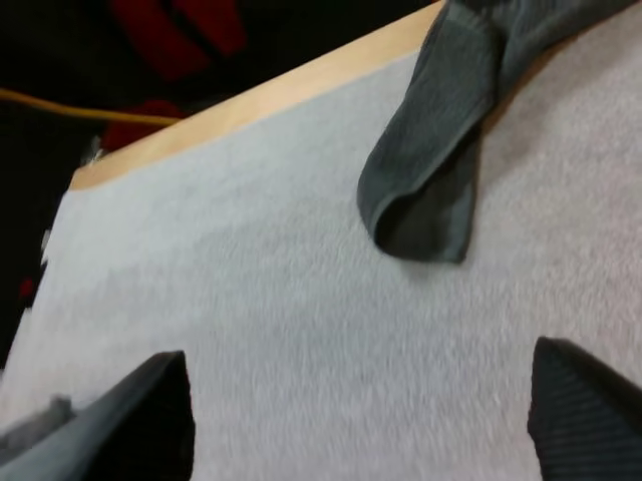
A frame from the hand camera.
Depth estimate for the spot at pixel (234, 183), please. 67.7 cm.
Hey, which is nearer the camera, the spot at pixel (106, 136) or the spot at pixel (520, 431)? The spot at pixel (520, 431).
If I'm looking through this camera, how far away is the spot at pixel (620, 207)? 40.6 cm.
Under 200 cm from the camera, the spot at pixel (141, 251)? Yes.
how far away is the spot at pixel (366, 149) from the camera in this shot 57.6 cm.
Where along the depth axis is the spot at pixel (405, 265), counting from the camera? 48.6 cm.
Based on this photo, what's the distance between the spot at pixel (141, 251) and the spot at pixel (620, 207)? 52.1 cm.
